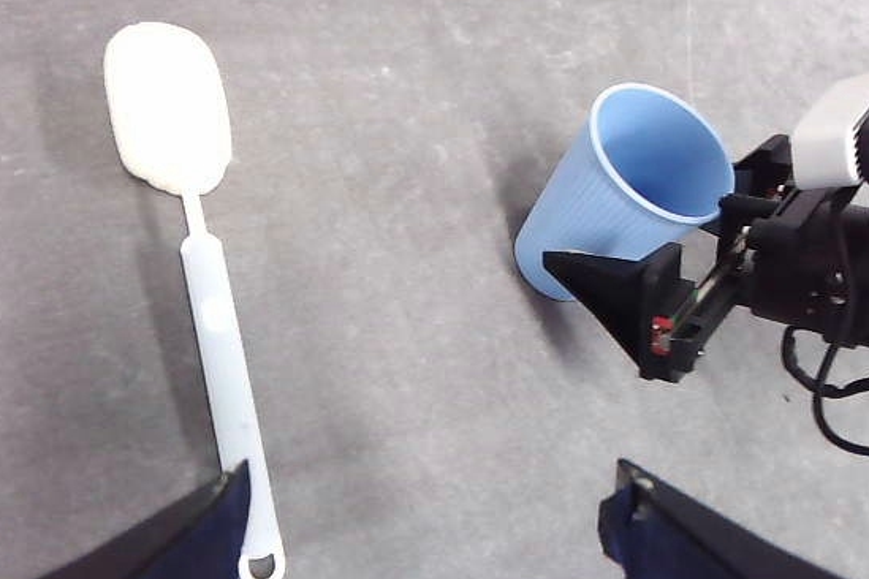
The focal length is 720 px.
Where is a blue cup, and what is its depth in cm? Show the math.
Position in the image: (608, 200)
Opposite edges: (558, 165), (680, 238)
Span in pixels = sqrt((680 - 558)^2 + (238 - 165)^2) = 142 px
Actual span: about 7.4 cm
Depth = focal length * actual span / span in pixels = 720 * 7.4 / 142 = 37.5 cm
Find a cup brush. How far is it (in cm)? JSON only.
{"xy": [223, 370], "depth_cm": 32.8}
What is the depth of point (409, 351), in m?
0.386
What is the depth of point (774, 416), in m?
0.456
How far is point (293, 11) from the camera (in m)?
0.472
